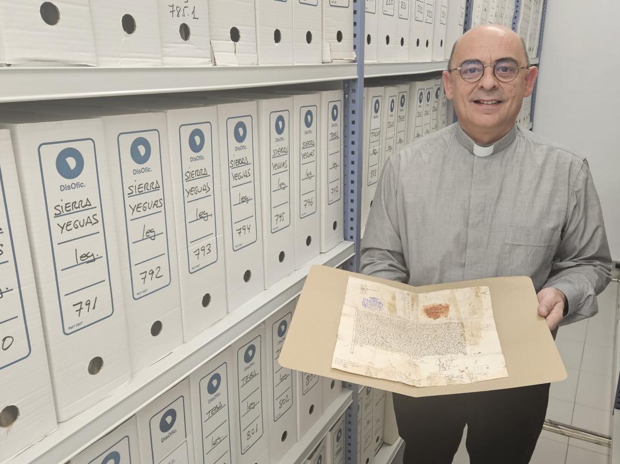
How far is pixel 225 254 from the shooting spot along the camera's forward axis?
101 cm

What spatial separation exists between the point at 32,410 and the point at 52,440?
0.17 feet

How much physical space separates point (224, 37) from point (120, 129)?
279 millimetres

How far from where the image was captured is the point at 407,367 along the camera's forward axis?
97 centimetres

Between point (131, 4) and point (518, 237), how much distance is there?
1.07 meters

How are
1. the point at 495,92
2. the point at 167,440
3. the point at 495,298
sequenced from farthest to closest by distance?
1. the point at 495,92
2. the point at 495,298
3. the point at 167,440

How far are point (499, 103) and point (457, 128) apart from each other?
137mm

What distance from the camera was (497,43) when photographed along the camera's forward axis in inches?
50.5

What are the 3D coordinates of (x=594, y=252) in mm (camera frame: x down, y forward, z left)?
(55, 1374, -772)

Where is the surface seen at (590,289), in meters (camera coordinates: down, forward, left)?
(0.14, 1.28, -0.71)

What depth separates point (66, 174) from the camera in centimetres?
67

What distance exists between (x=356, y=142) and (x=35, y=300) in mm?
977

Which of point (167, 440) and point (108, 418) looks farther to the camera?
point (167, 440)

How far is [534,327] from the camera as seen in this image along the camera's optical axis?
1.03m

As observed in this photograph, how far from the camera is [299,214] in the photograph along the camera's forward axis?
50.1 inches

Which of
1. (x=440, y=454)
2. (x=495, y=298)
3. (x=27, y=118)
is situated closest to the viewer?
(x=27, y=118)

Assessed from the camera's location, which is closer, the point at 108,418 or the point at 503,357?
the point at 108,418

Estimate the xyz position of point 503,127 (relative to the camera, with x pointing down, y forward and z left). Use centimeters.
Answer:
(-28, 134, -51)

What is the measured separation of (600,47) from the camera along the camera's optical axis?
11.9 ft

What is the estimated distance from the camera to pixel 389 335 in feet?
3.40

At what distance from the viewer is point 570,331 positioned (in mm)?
3081

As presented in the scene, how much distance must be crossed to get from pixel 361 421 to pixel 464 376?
100 centimetres

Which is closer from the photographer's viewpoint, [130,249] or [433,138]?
[130,249]
